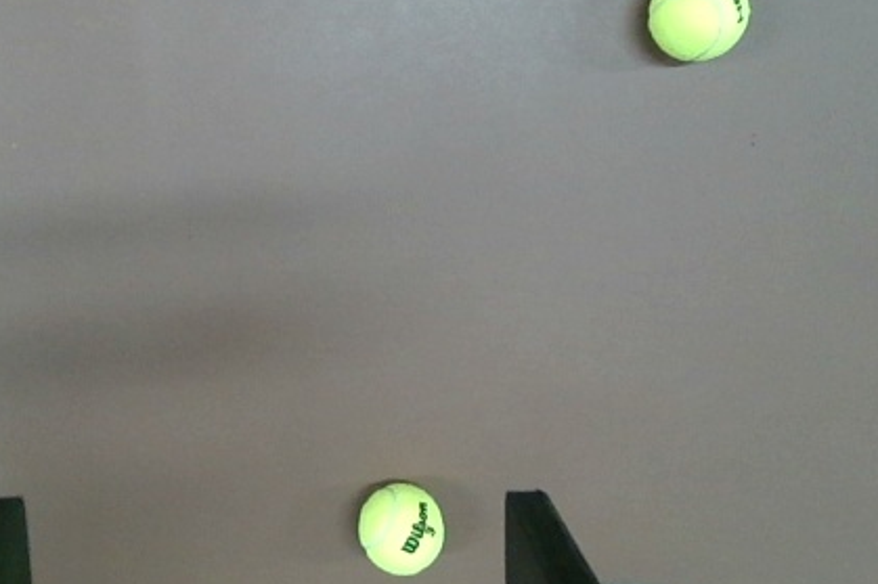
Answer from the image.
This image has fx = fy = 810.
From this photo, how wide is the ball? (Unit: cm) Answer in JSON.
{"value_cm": 6.9}
